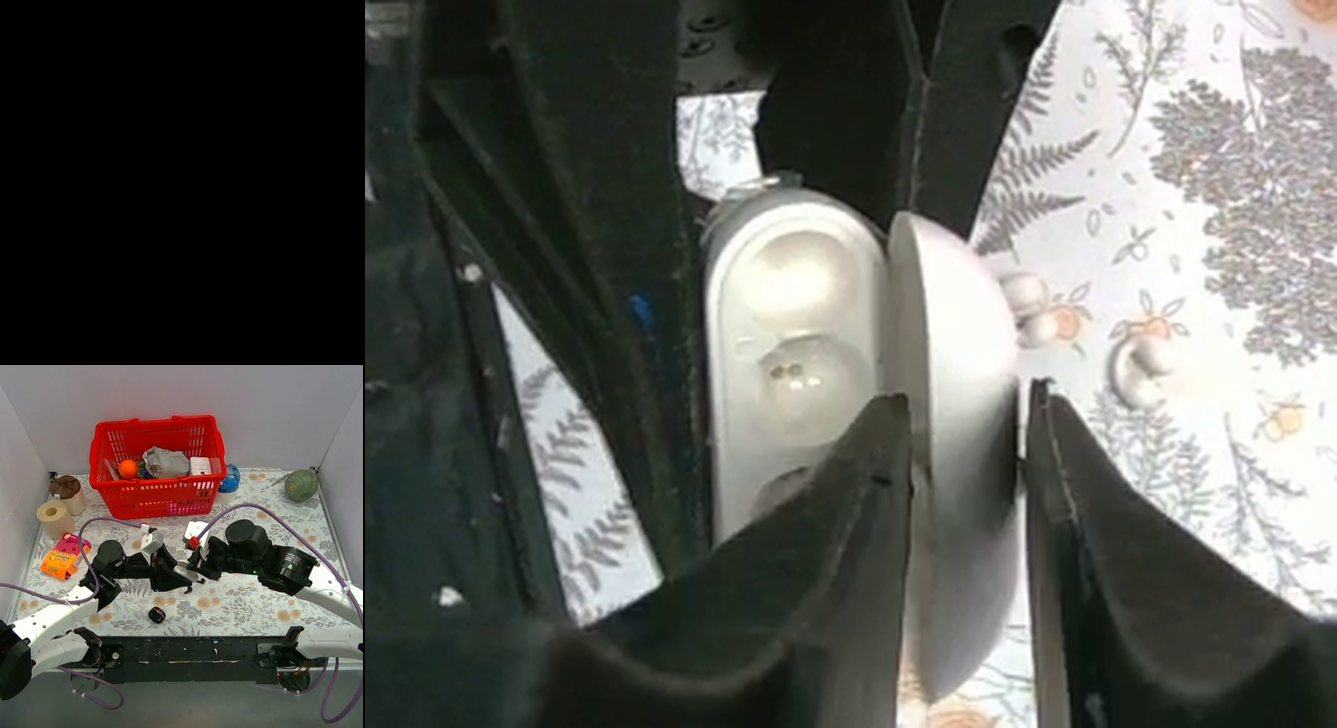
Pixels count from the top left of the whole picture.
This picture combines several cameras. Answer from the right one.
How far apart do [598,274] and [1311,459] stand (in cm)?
35.4

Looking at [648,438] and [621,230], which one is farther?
[648,438]

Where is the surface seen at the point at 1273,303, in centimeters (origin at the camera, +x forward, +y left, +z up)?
(43.5, -16.5, 2.3)

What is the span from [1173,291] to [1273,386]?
53 mm

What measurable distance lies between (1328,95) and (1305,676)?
0.462m

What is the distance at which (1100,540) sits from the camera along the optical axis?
0.095 metres

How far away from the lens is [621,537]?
417 mm

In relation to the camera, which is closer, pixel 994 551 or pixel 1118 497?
pixel 1118 497

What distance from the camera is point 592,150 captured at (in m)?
0.131

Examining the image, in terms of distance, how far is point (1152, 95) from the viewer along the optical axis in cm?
44.6

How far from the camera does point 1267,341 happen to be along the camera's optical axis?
1.419 feet

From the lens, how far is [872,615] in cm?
11.7

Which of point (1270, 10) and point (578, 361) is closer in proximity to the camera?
point (578, 361)

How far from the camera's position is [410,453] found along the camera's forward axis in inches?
16.56

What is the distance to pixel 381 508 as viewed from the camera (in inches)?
16.44

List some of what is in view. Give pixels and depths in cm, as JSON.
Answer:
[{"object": "raised lid", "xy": [965, 323], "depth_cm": 13.4}]

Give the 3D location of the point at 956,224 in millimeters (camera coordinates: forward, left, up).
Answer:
(161, -15, 20)

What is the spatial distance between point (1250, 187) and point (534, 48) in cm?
37.5
